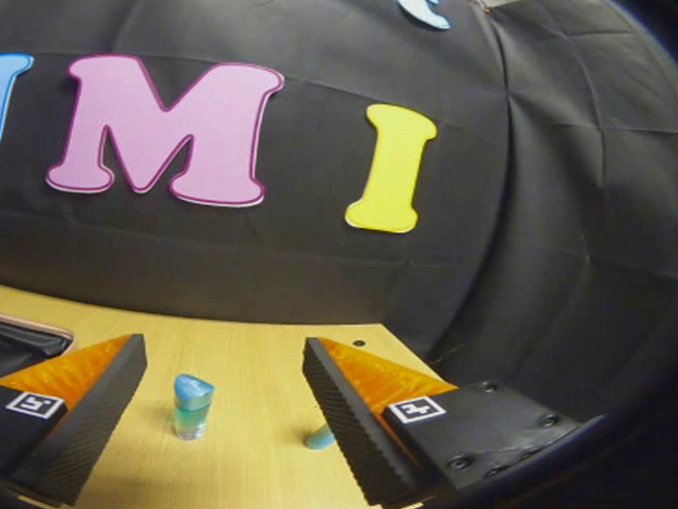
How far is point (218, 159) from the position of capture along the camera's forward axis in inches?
17.67

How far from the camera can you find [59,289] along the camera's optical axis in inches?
17.29

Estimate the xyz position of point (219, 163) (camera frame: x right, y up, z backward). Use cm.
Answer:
(-18.2, 16.3, -45.3)

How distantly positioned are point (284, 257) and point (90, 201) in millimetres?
366

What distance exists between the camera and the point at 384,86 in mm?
524

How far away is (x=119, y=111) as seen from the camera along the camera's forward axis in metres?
0.345

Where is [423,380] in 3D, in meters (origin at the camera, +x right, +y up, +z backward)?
(0.038, -0.054, -0.109)

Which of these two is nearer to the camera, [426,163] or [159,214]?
[159,214]

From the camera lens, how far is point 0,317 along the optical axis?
0.828ft

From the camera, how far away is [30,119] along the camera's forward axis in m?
0.270

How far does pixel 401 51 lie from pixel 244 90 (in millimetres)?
369

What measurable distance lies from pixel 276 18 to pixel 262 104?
0.205 metres

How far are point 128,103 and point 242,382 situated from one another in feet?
1.758

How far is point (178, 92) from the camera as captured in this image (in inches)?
14.86

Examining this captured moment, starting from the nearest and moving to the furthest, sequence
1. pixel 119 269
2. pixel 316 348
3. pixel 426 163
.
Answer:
1. pixel 316 348
2. pixel 119 269
3. pixel 426 163

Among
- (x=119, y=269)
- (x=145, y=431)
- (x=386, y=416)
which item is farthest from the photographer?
(x=119, y=269)

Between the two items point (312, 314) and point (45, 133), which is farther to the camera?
point (312, 314)

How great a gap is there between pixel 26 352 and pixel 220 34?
2.169 ft

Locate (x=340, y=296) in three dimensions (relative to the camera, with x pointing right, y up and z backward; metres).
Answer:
(0.007, -0.100, -0.676)

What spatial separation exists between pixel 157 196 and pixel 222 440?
1.418 feet

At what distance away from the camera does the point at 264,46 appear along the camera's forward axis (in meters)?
0.404

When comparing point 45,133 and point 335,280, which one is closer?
point 45,133

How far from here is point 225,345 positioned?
0.531 metres
